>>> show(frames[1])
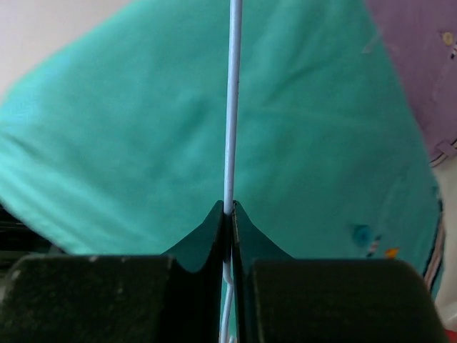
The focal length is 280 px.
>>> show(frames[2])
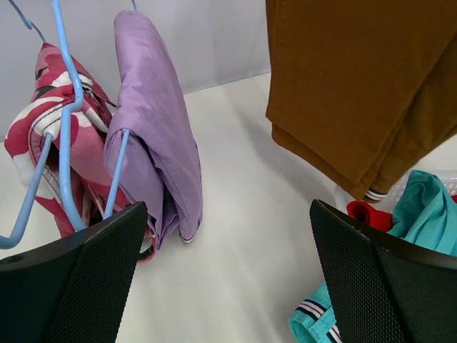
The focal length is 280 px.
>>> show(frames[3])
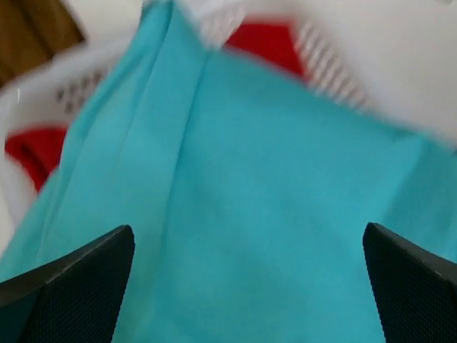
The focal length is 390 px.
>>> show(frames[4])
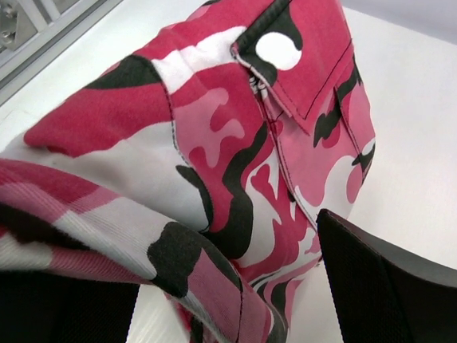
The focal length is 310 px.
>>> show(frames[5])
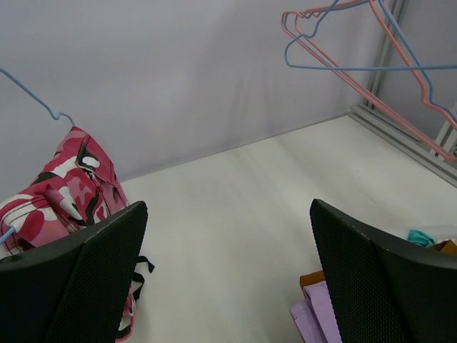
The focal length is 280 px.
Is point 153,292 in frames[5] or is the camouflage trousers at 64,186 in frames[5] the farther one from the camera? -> Point 153,292 in frames[5] is further.
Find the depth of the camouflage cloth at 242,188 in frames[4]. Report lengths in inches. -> Somewhere near 6.7 inches.
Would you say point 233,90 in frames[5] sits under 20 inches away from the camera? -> No.
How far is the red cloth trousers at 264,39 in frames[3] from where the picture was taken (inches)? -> Maybe 12.2 inches.
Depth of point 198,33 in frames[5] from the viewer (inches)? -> 23.5 inches, roughly.
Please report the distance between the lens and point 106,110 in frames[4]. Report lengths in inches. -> 4.5 inches or so.
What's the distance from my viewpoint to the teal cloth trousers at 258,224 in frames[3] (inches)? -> Maybe 9.8 inches.
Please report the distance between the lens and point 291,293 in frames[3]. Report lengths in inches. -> About 9.6 inches.
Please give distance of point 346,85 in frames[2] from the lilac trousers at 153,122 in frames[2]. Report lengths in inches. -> ~8.4 inches
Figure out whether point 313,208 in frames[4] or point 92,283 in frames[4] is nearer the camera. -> Point 92,283 in frames[4], I think.
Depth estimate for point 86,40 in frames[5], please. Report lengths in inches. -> It's roughly 20.7 inches from the lens.
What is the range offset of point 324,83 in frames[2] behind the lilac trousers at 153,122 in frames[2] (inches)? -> Around 3.1 inches deeper.
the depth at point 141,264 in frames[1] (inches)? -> Around 1.4 inches.
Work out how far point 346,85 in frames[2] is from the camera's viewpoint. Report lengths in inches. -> 12.2 inches.
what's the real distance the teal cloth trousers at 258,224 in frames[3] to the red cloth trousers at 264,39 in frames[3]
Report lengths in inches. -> Looks like 5.9 inches.
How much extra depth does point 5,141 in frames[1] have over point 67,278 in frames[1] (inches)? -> Approximately 5.0 inches.
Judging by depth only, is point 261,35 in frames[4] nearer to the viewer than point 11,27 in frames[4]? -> Yes.
